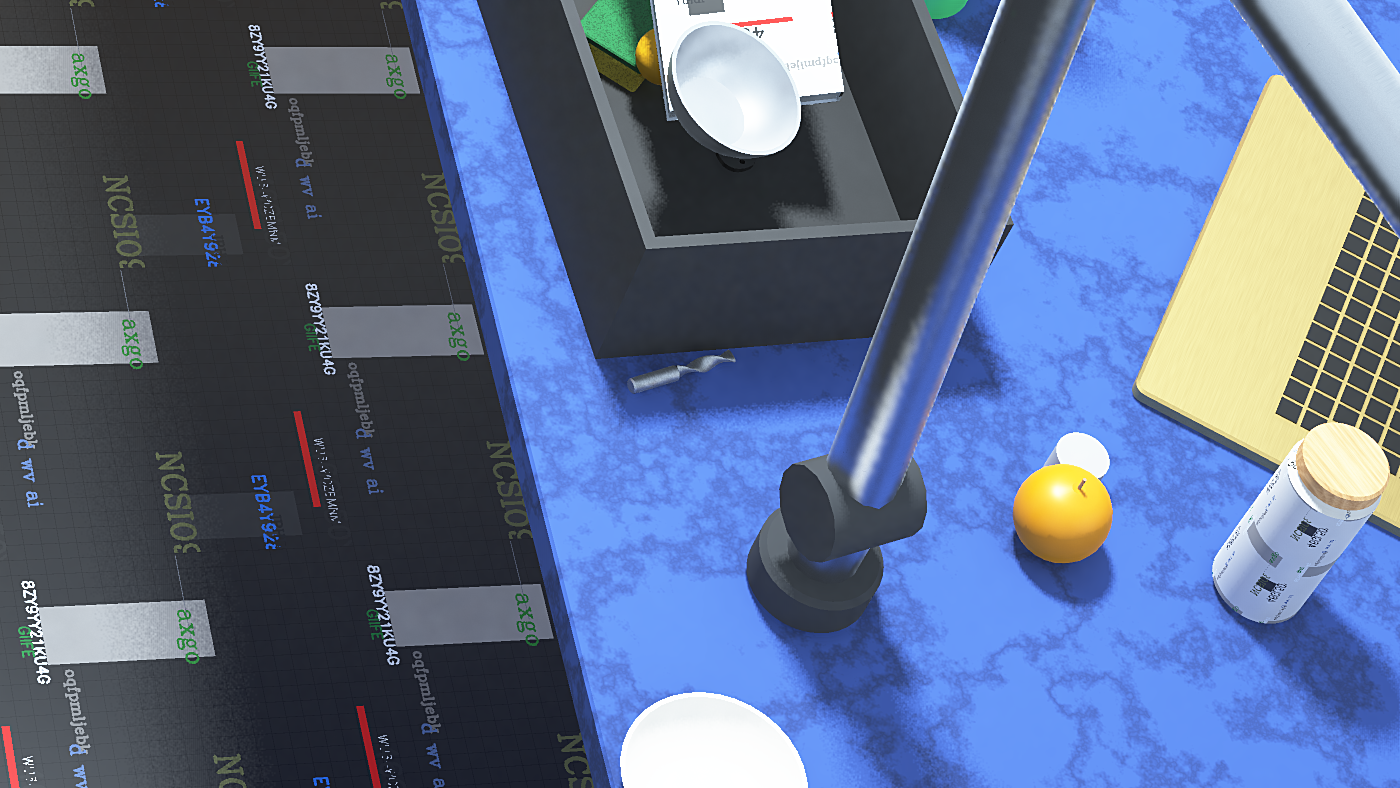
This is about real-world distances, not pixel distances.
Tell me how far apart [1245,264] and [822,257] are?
376mm

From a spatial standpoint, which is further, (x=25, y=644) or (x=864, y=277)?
(x=25, y=644)

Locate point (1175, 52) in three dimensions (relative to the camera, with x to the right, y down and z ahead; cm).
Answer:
(34.5, -24.8, 296.6)

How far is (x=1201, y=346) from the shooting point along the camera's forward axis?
279.1cm

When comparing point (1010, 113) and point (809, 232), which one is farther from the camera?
point (809, 232)

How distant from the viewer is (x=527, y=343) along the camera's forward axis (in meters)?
2.639

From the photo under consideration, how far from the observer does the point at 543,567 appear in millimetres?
2568

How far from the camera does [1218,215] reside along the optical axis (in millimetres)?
2867

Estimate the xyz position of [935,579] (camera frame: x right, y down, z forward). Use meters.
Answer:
(0.151, 0.119, 2.624)

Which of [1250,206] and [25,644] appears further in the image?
[25,644]

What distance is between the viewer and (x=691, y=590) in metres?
2.563

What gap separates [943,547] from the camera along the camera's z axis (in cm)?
264.1

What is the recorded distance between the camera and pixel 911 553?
263.1 cm

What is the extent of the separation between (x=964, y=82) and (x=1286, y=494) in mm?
450

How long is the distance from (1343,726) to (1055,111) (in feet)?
1.675

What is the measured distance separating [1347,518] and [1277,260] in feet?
1.077

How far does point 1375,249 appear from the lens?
9.484 feet
